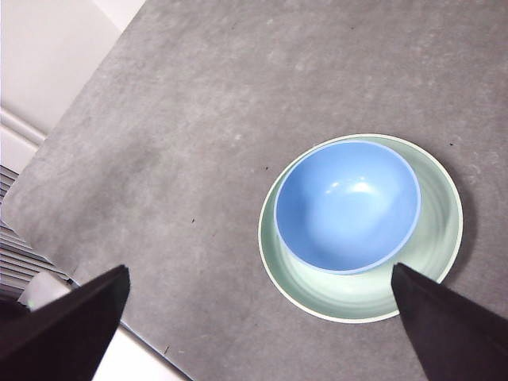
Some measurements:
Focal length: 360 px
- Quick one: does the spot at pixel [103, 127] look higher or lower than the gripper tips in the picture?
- higher
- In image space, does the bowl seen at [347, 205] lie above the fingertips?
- yes
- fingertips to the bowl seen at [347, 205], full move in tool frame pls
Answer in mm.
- right by 94 mm, down by 84 mm and forward by 251 mm
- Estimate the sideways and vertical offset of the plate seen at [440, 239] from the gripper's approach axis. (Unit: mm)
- right by 166 mm and down by 91 mm
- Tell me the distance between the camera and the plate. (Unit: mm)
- 332 mm
